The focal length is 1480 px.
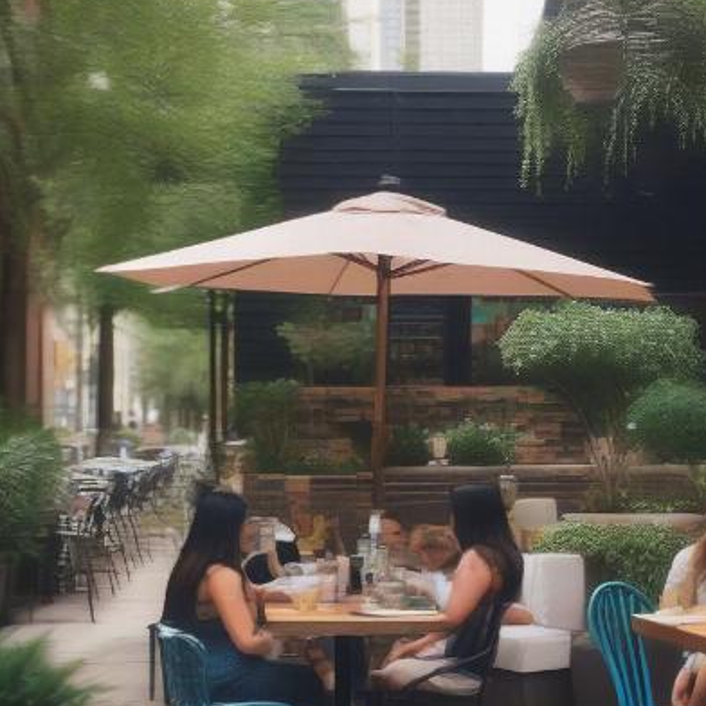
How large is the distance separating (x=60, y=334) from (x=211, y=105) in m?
26.7

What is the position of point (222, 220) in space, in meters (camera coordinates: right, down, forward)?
(-1.36, -1.38, 15.55)

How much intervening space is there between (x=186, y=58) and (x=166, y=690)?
942 cm

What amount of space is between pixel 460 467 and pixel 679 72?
336 centimetres

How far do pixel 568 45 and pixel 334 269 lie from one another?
10.5 feet

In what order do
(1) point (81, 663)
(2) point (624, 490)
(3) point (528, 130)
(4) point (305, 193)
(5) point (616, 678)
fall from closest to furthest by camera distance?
(1) point (81, 663) → (5) point (616, 678) → (2) point (624, 490) → (3) point (528, 130) → (4) point (305, 193)

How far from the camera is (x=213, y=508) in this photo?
548 cm

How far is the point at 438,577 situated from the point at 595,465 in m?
3.59

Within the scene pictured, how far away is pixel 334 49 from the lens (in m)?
20.8

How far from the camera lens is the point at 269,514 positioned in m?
11.0

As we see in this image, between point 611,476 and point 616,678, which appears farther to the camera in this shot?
point 611,476

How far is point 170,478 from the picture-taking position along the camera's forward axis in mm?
22268

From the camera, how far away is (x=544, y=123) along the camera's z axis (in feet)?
37.8

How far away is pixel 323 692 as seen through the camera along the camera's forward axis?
5.98 m

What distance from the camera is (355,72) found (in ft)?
49.5

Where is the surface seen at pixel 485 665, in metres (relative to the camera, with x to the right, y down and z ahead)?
(0.53, 1.25, 5.86)

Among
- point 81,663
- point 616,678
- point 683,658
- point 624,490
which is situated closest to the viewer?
point 81,663

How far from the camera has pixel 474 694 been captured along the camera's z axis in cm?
587

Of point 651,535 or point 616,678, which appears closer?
point 616,678

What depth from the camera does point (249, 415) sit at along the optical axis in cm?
1251

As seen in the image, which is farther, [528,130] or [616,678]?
[528,130]

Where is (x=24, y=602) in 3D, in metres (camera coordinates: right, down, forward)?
(-2.66, 2.02, 12.06)

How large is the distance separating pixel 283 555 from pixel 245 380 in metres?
6.14
